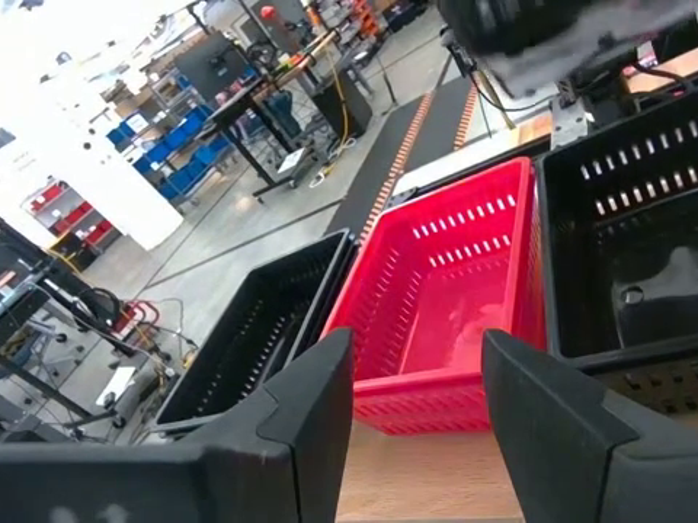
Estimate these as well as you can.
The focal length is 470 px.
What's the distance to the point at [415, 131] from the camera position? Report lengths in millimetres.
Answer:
3417 mm
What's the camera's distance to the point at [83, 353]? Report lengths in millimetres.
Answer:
3750 mm
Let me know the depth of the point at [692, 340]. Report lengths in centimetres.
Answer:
14.5 cm
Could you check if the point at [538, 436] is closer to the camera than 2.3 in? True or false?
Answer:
False
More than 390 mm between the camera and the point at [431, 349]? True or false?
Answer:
False
